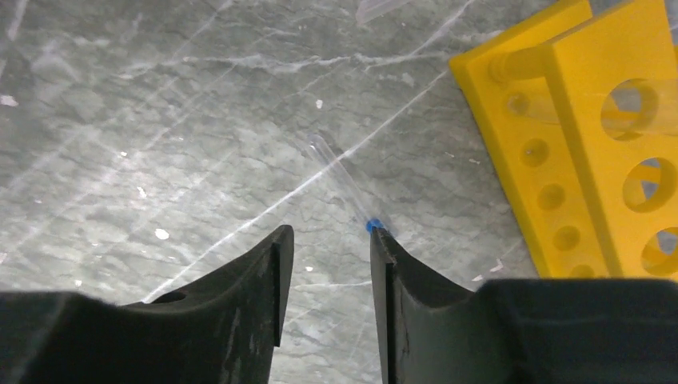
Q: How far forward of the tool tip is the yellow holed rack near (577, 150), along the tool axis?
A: about 14 millimeters
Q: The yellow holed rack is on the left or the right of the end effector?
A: right
